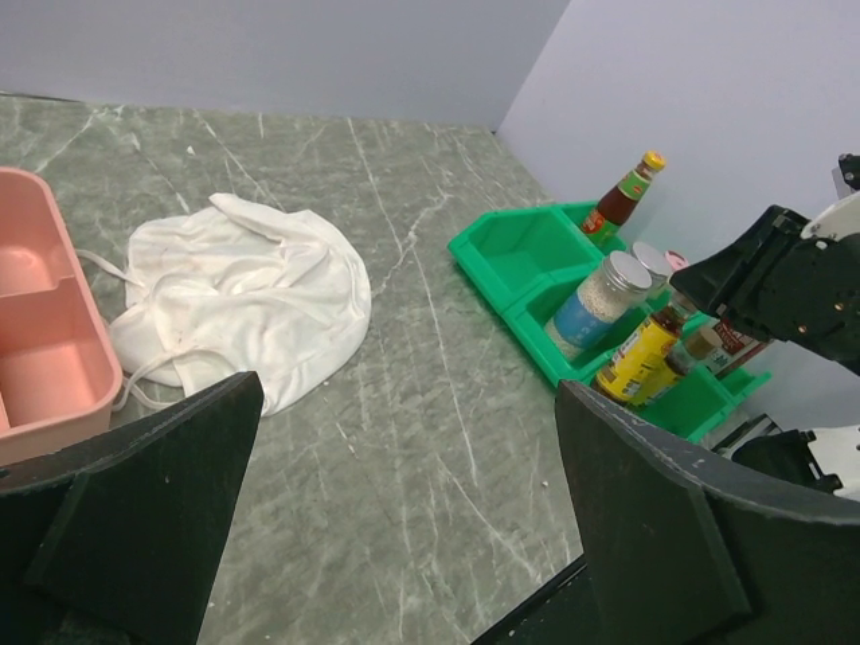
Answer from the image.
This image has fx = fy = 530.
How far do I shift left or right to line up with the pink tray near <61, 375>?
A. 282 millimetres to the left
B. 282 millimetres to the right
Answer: A
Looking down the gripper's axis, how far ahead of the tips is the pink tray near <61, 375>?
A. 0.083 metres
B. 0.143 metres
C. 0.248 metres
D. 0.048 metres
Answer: B
